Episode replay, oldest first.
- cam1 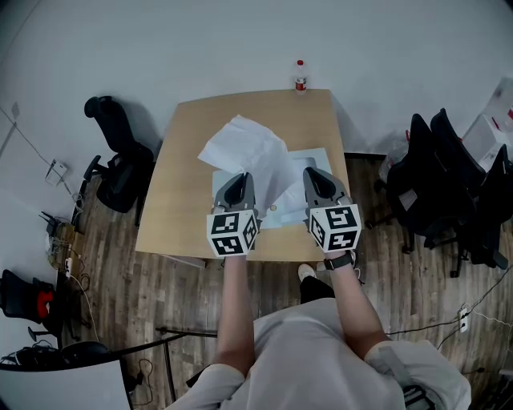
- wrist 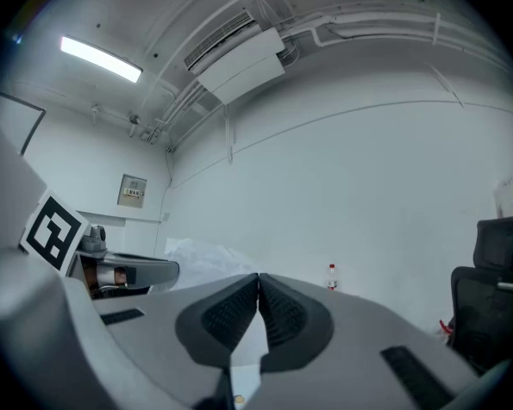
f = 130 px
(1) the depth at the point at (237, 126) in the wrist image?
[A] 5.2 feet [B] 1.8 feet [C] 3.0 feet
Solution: A
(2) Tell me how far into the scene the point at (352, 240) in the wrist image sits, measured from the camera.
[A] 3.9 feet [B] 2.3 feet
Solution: B
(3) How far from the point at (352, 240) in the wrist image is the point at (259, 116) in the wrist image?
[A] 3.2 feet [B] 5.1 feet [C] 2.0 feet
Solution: B
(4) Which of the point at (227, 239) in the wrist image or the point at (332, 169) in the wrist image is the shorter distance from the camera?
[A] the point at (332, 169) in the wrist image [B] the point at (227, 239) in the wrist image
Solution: A
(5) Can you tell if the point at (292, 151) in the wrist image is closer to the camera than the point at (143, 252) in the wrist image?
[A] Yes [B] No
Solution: A
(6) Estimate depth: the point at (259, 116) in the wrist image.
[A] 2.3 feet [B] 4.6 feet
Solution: B
